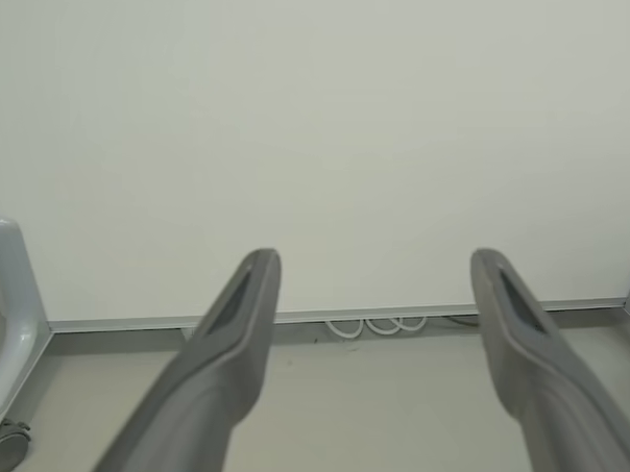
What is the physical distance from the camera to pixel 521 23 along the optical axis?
579 mm

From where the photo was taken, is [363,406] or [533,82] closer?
[533,82]

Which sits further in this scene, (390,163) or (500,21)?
(390,163)

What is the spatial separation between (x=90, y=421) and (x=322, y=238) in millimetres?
384

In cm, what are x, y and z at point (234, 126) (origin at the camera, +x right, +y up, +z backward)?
(-9.5, 13.2, -62.9)

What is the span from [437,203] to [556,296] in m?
0.286

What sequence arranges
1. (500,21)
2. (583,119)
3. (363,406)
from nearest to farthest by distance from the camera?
1. (500,21)
2. (583,119)
3. (363,406)

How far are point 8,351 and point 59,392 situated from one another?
9.0 cm

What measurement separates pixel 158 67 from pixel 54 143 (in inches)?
6.07

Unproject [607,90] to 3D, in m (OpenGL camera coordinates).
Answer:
(0.386, 0.195, -0.624)

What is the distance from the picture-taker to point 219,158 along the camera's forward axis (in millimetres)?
649

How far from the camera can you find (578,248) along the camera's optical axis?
750 mm

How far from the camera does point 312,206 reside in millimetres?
689

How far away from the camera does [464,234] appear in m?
0.725

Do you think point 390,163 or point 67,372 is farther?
point 67,372

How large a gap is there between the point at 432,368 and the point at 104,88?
587 millimetres

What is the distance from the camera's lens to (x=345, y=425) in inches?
27.22

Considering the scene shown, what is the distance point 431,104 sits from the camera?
0.625 m

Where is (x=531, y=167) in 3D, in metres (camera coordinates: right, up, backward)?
(0.300, 0.096, -0.676)

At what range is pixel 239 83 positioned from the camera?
60.4cm

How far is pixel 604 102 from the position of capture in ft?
2.076

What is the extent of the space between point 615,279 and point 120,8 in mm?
801

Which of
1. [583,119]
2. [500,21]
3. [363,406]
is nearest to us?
[500,21]
